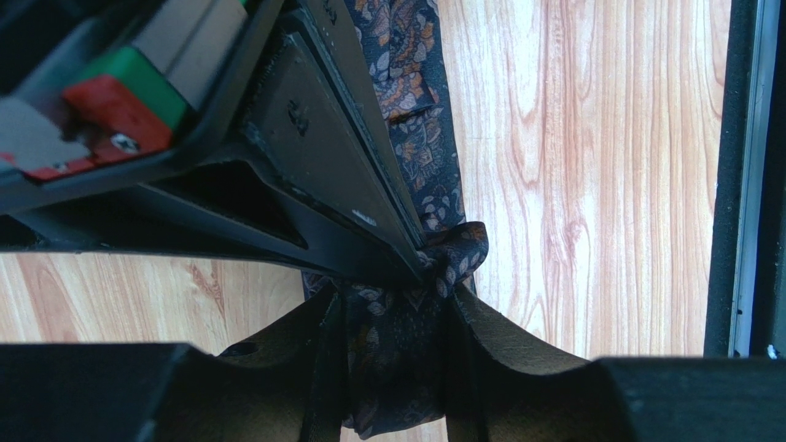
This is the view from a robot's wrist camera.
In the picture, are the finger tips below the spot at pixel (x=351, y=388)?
No

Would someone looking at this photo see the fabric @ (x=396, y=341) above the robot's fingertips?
No

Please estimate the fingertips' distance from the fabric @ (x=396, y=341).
About 3.3 cm

